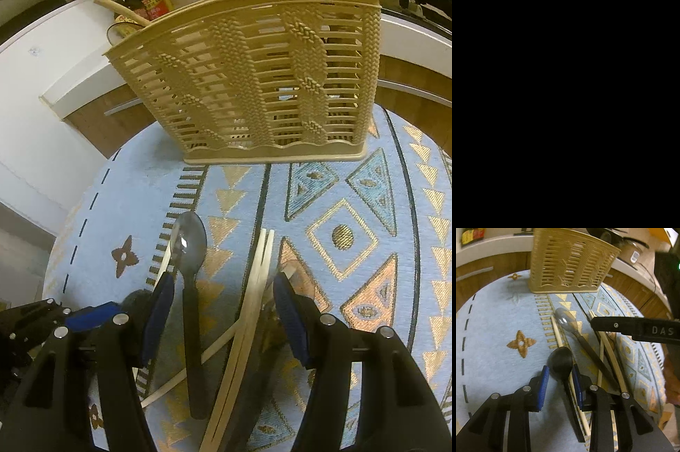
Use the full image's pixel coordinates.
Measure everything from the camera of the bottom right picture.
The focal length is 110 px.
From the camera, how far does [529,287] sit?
206 mm

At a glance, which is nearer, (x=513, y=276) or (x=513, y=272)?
(x=513, y=276)

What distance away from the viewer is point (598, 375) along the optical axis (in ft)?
0.499

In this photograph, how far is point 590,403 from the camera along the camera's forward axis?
0.220ft

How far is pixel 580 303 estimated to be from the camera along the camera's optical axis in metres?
0.225

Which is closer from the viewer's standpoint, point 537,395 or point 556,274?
point 537,395

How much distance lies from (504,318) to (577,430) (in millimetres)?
208

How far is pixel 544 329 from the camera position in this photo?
6.57 inches

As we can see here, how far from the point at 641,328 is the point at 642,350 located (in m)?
0.196

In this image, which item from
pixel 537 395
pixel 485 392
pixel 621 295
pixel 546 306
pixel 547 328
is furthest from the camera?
pixel 621 295

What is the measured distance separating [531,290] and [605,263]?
18.1 cm

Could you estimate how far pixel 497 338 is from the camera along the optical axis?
0.135 meters

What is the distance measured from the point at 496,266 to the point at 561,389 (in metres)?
0.355

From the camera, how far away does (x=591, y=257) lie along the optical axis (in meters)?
0.162

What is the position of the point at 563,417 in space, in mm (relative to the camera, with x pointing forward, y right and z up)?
(110, -4, -100)

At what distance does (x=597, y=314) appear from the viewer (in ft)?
0.732

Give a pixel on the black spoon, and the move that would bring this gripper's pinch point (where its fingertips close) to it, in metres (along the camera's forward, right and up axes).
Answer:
(561, 360), offset (-0.011, 0.001, 0.014)

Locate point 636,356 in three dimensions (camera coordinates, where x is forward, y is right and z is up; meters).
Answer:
(0.201, 0.156, -0.035)
